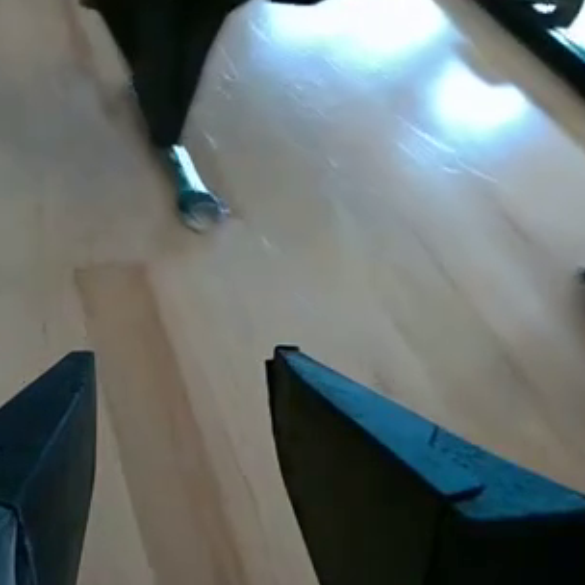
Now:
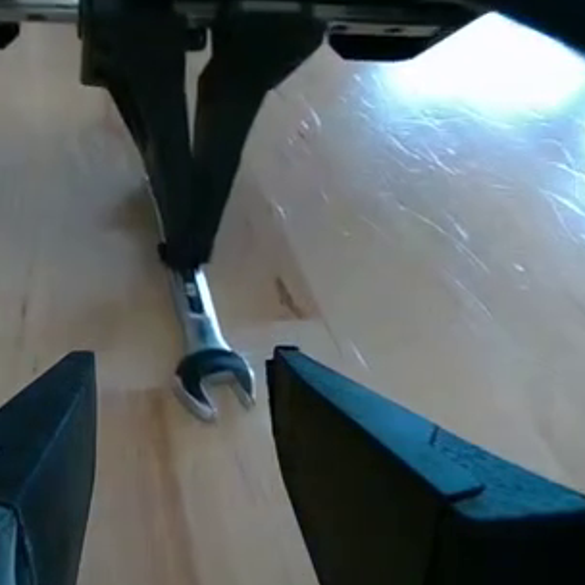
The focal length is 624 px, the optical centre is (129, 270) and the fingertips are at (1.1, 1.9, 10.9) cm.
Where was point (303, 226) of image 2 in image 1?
[228, 153]
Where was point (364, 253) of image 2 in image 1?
[272, 174]
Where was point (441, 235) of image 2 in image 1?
[322, 168]
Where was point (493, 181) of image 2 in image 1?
[357, 128]
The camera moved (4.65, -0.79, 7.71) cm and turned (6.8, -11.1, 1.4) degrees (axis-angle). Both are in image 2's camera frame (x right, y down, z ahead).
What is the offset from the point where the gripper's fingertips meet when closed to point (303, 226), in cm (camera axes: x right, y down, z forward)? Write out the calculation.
Same point in image 1: (228, 153)
Lens distortion: small
Corrected for the turn = (228, 153) rotated by (-6.8, 11.1, -1.4) degrees = (353, 221)
Parallax in x = 353 - 303 = 50 px
Pixels from centre = 353 - 129 = 224 px
Depth = (focal length · move right - pixels from centre · move ahead) / parallax = (624 · 4.65 - 224 · 7.71) / 50 = (2901.6 - 1727.04) / 50 = 1174.56 / 50 = 23.5 cm
Right of the camera = (x - centre x) · depth / focal length = (303 - 129) · 23.5 / 624 = 6.6 cm
Down from the camera = (y - centre y) · depth / focal length = (226 - 270) · 23.5 / 624 = -1.7 cm
Offset = (right, down, depth) - fingertips = (6.6, -1.7, 23.5) - (1.1, 1.9, 10.9) = (5.5, -3.6, 12.6) cm
Is that point where the fingertips would close? no
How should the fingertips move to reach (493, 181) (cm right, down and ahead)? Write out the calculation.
Same point in image 1: (357, 128)
Lens distortion: small
Corrected for the turn = (357, 128) rotated by (-6.8, 11.1, -1.4) degrees = (497, 187)
Parallax in y = 187 - 181 = 6 px, too small to triangulate
Estimated depth ≈ 25.6 cm
Right of the camera ≈ 15.1 cm
Down from the camera ≈ -3.7 cm
Offset = (right, down, depth) - fingertips = (15.1, -3.7, 25.6) - (1.1, 1.9, 10.9) = (14.0, -5.6, 14.7) cm
Is that point where the fingertips would close? no
